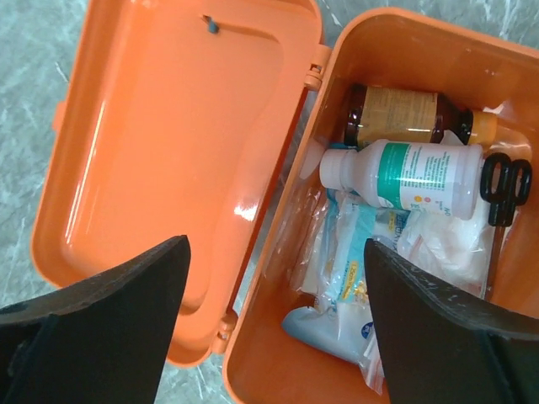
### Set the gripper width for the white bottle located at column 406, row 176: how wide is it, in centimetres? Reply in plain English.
Side to side, the width of the white bottle located at column 406, row 176 is about 4.1 centimetres.

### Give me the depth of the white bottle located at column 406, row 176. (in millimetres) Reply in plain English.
From the lens, the white bottle located at column 406, row 176 is about 216 millimetres away.

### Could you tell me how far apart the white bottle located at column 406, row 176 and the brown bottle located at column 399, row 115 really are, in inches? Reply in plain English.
The vector from the white bottle located at column 406, row 176 to the brown bottle located at column 399, row 115 has a length of 2.0 inches.

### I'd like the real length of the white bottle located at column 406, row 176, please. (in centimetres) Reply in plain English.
The estimated length of the white bottle located at column 406, row 176 is 9.8 centimetres.

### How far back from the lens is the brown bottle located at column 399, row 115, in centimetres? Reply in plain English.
Relative to the camera, the brown bottle located at column 399, row 115 sits at a depth of 24.2 centimetres.

